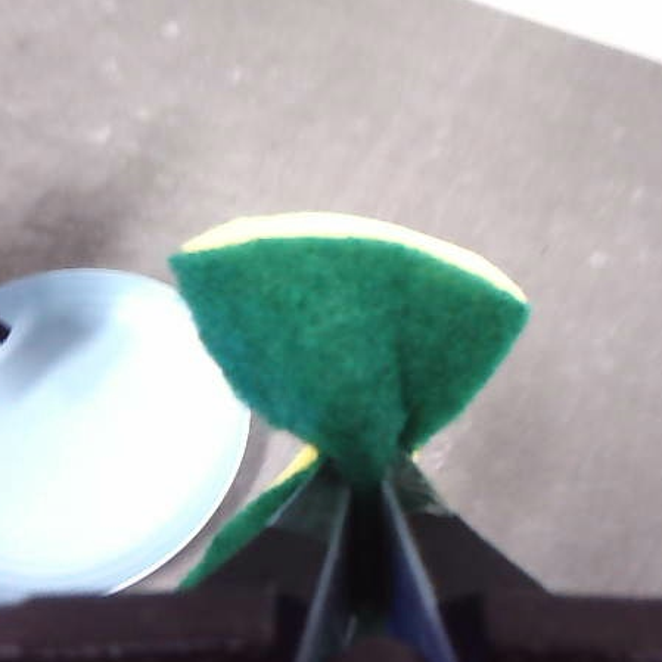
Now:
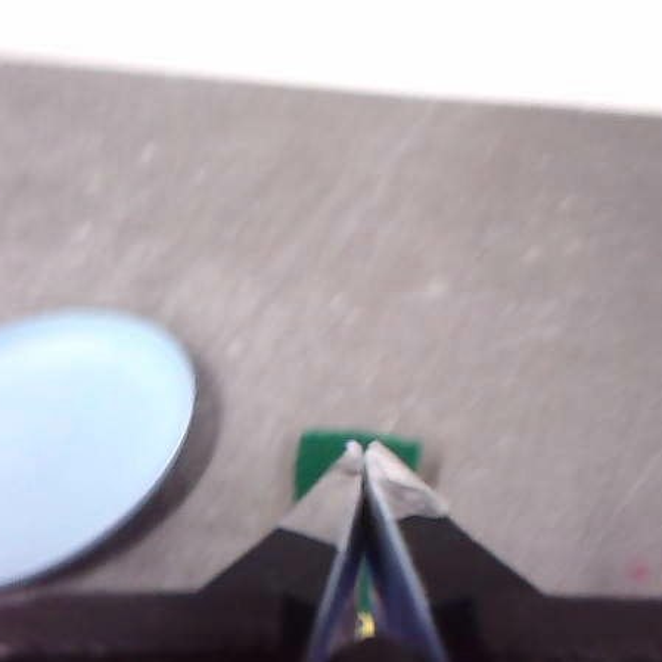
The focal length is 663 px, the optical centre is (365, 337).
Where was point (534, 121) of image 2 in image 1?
[614, 70]
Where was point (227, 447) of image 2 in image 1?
[276, 458]
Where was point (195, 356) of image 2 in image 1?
hidden
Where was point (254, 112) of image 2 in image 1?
out of view
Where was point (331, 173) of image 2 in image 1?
[387, 101]
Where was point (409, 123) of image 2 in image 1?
[477, 43]
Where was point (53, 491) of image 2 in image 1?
[94, 493]
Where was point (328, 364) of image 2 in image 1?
hidden
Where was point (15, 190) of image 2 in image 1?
[15, 57]
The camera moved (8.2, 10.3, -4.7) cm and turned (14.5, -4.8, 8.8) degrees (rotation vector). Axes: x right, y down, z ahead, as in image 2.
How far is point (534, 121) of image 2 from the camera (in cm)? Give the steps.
In image 1: (614, 70)
Lens distortion: small
With the camera's turn undone = (614, 70) rotated by (-14.5, 4.8, -8.8) degrees = (629, 208)
Parallax in x = 629 − 534 = 95 px
Pixels from centre = 629 − 365 = 264 px
Depth = (focal length × move right − pixels from centre × move ahead) ÷ parallax = (663 × 8.2 − 264 × (-4.7)) ÷ 95 = (5436.6 − (-1240.8)) ÷ 95 = 6677.4 ÷ 95 = 70.3 cm
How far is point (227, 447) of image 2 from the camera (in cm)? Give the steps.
In image 1: (276, 458)
Lens distortion: small
With the camera's turn undone = (276, 458) rotated by (-14.5, 4.8, -8.8) degrees = (362, 651)
Parallax in y = 651 − 447 = 204 px
Pixels from centre = 651 − 337 = 314 px
Depth = (focal length × move down − pixels from centre × move ahead) ÷ parallax = (663 × 10.3 − 314 × (-4.7)) ÷ 204 = (6828.9 − (-1475.8)) ÷ 204 = 8304.7 ÷ 204 = 40.7 cm
